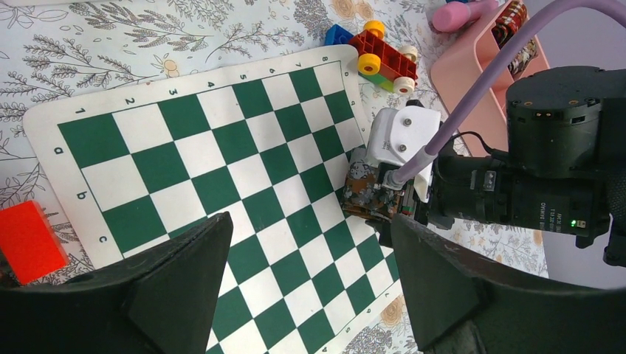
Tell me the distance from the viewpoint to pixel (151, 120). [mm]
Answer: 277 mm, roughly.
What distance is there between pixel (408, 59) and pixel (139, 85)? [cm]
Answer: Close to 32.4 cm.
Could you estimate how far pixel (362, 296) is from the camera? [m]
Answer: Pixel (362, 296) sits about 0.389 m away.
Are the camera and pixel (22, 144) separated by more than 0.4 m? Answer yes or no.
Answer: No.
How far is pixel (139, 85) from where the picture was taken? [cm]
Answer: Estimated at 27.5 cm.
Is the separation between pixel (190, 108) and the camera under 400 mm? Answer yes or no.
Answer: Yes.
